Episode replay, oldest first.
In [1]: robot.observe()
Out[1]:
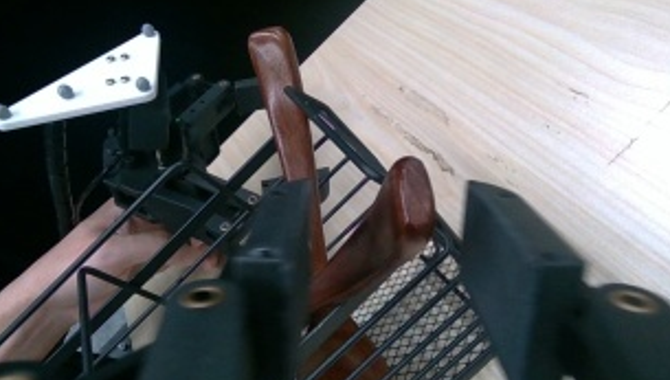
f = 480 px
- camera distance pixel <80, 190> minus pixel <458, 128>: 774 mm
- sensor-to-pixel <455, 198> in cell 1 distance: 280 mm
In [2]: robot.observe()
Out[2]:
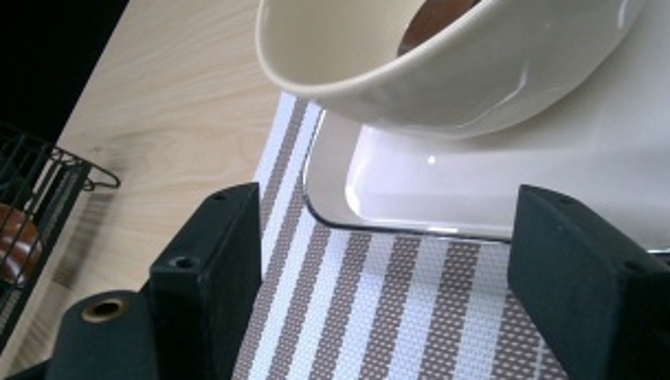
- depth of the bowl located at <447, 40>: 93 mm
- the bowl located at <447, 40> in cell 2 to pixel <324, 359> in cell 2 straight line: 124 mm
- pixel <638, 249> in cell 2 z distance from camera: 71 mm
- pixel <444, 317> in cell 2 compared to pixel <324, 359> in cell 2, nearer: Pixel <444, 317> in cell 2
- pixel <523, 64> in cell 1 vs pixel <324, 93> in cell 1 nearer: Pixel <523, 64> in cell 1
